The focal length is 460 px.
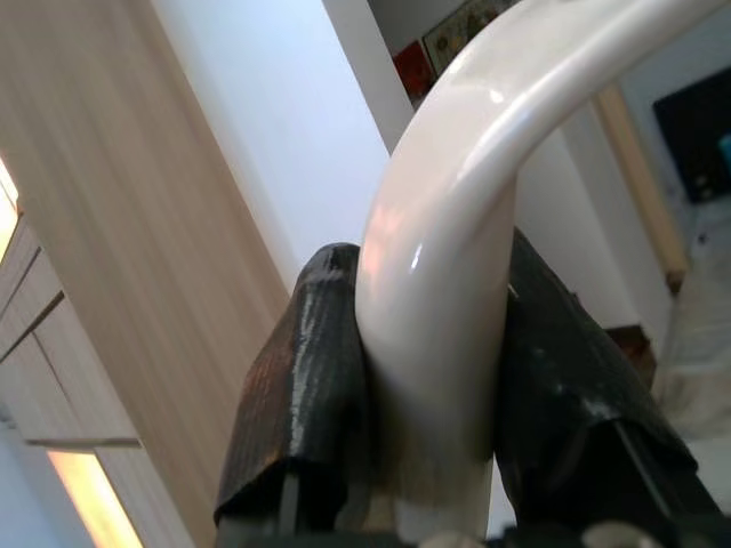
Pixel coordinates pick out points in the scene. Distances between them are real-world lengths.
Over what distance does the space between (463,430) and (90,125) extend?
1.026m

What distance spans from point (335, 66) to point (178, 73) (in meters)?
0.425

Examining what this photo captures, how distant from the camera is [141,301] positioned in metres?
0.860

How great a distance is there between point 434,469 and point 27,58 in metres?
1.069

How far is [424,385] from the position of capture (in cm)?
6.2

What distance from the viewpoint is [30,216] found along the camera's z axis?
786 millimetres

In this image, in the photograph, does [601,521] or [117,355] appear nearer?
[601,521]

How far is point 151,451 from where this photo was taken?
811 mm

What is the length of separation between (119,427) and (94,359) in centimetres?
14.9

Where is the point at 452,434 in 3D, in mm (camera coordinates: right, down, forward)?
(12, 24, 65)

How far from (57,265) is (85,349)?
0.160 m

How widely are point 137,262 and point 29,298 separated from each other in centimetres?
29.6

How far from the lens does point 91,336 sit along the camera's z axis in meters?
0.801

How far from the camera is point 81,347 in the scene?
841mm

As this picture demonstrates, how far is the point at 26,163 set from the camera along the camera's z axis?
0.800 meters

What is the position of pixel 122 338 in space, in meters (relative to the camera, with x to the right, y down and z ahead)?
(-0.444, 0.134, 0.826)

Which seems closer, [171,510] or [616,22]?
[616,22]

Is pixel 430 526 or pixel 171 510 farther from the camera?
pixel 171 510

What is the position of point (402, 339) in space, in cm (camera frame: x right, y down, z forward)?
(0.4, 1.0, 6.0)

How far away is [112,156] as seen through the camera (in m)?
0.894

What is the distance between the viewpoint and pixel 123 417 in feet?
2.699
